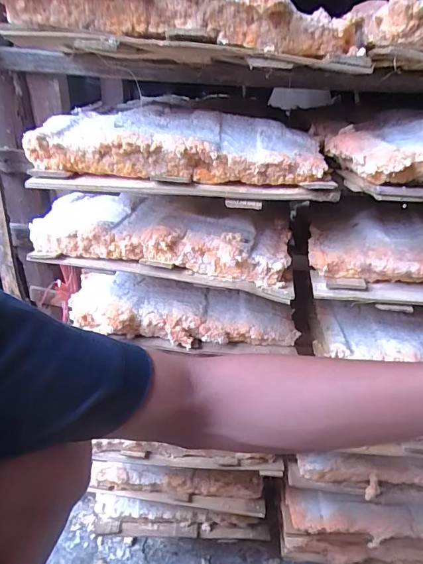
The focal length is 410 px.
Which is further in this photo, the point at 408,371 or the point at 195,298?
the point at 195,298

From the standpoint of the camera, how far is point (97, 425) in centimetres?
23.4

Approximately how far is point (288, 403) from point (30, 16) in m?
0.28

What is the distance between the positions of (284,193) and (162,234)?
0.10 meters

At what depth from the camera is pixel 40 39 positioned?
254mm

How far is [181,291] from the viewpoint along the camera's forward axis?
420 mm

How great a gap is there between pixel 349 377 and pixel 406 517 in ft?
1.03

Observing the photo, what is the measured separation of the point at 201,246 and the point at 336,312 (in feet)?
0.60

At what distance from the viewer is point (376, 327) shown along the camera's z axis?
398 millimetres

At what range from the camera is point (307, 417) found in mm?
262

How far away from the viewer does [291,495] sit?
501 millimetres

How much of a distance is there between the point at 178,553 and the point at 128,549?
0.241ft

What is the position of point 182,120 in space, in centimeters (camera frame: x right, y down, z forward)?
(-2.2, -12.3, 31.3)

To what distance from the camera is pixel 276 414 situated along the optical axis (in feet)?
0.87

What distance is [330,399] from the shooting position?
0.860 feet

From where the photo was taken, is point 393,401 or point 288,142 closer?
point 393,401

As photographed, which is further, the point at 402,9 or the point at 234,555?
the point at 234,555

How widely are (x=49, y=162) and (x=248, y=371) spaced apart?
7.88 inches

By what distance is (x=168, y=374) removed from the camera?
27.4cm

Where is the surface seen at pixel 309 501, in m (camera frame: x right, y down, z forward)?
(0.118, 0.263, 0.493)

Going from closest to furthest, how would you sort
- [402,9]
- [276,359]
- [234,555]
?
[402,9] → [276,359] → [234,555]

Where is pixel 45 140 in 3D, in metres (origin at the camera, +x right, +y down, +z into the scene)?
(-0.112, -0.095, 0.278)

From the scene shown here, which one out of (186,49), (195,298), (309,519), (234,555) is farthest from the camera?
(234,555)
